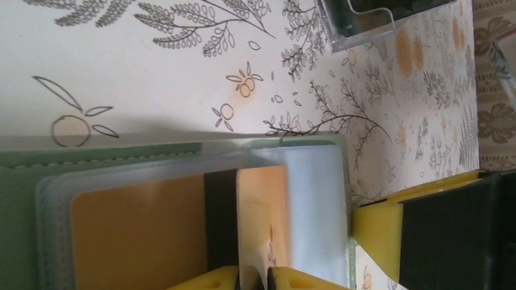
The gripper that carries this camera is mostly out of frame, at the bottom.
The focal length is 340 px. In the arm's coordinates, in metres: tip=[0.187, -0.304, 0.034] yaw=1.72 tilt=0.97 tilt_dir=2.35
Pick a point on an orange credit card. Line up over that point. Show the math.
Orange credit card: at (262, 210)
Where the gripper would land: (256, 281)
Gap right in the image ≈ 0.004 m
Gap up in the image ≈ 0.020 m
Image right, in the arm's axes = (cos(yaw), sin(yaw)) = (cos(1.72), sin(1.72)) = (-0.149, 0.989)
Image up, in the arm's axes = (-sin(yaw), cos(yaw)) = (-0.989, -0.149)
Move = gap right × image right + gap up × image up = 0.004 × (-0.149, 0.989) + 0.020 × (-0.989, -0.149) = (-0.020, 0.001) m
Goal = tip + move = (0.187, -0.304) + (-0.020, 0.001) = (0.167, -0.303) m
Length of the move = √((-0.020)² + 0.001²) = 0.02002 m
Lined up already (within 0.02 m)? 0.02002 ≥ 0.02, so no
